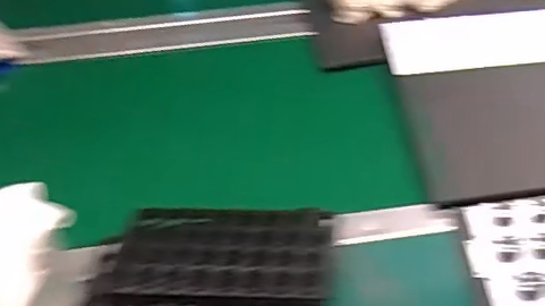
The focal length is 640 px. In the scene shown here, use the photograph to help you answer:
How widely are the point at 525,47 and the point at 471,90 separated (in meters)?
0.129

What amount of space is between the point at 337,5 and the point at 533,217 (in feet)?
1.635

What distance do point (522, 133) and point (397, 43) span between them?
0.691ft

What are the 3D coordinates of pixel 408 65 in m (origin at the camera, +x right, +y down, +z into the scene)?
(0.175, -0.113, 0.799)

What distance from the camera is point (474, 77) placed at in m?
0.763

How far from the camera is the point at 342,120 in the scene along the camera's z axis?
88.8 centimetres

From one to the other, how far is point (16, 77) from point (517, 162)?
2.382 feet

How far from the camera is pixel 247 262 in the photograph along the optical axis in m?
0.564

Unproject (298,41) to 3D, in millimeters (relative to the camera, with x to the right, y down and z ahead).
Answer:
(38, -159, 902)

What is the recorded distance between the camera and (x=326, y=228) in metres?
0.588

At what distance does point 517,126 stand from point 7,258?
0.560m

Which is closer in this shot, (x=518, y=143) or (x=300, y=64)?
(x=518, y=143)

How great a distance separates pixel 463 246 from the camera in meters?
0.579

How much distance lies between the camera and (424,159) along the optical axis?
0.781 meters

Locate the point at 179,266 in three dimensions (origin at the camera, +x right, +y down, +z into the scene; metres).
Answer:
(-0.077, 0.098, 0.573)

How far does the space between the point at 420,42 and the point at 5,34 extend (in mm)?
624

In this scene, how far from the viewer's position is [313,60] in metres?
0.895

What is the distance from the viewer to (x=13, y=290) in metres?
0.522

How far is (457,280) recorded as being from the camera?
557 millimetres

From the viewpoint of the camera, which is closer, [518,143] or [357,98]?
[518,143]
